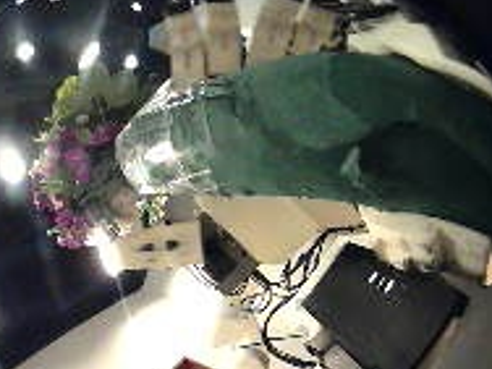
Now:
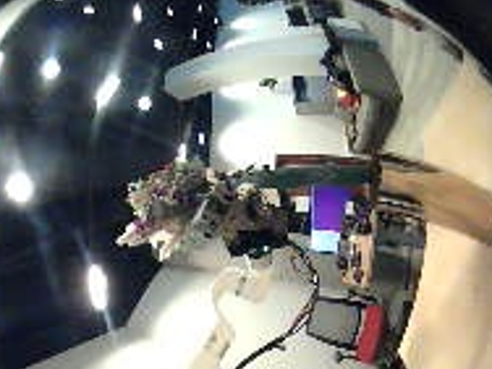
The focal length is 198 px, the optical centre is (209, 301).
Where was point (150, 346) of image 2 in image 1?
[168, 304]
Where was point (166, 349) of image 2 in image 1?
[184, 307]
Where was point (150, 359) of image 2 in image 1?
[170, 317]
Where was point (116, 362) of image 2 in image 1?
[133, 326]
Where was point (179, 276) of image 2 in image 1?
hidden
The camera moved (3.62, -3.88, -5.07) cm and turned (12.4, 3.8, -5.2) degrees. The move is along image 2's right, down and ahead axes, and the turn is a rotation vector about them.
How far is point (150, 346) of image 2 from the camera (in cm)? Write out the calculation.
In image 1: (168, 304)
Lens distortion: small
Corrected for the turn = (168, 304) rotated by (-12.4, -3.8, 5.2) degrees = (151, 343)
Shift in y = 343 - 346 = -3 px, too small to triangulate
Estimated depth ≈ 256.6 cm
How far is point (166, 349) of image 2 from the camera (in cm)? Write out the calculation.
In image 1: (184, 307)
Lens distortion: small
Corrected for the turn = (184, 307) rotated by (-12.4, -3.8, 5.2) degrees = (167, 348)
Shift in x = 167 - 166 = 1 px, too small to triangulate
Estimated depth ≈ 252.4 cm
